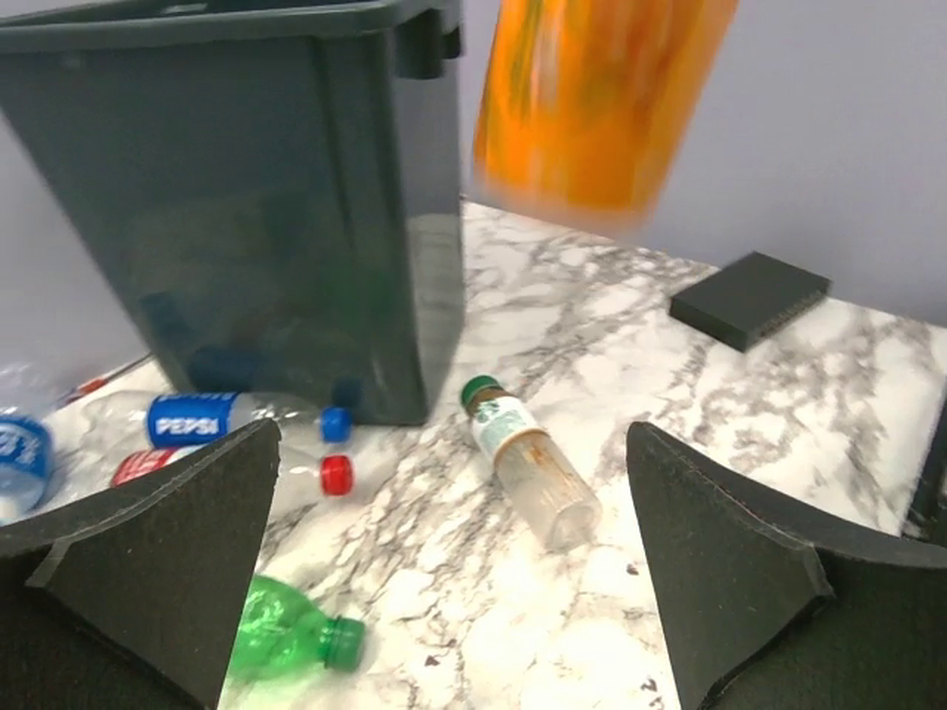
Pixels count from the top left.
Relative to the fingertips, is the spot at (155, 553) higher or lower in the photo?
The spot at (155, 553) is lower in the photo.

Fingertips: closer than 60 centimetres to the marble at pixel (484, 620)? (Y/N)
Y

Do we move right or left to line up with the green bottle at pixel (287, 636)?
The answer is left.

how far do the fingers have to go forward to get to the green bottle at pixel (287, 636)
About 0.016 metres, forward only.

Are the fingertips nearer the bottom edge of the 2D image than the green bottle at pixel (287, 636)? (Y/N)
N.

